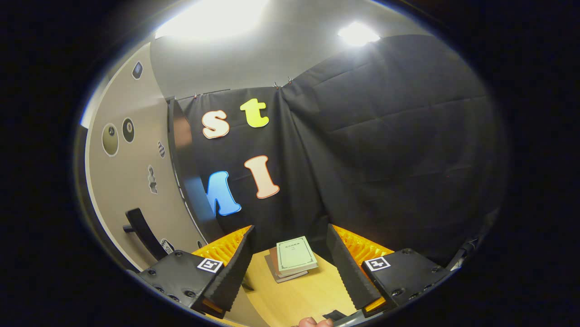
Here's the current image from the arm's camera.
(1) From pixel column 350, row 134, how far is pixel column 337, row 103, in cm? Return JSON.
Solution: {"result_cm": 22.5}
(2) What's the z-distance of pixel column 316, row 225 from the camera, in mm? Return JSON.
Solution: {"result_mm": 934}
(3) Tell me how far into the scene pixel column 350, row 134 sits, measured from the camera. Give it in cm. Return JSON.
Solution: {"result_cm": 72.8}
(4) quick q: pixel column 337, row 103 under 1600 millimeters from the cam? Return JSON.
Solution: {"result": true}
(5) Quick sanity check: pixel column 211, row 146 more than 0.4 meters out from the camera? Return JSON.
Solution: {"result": true}
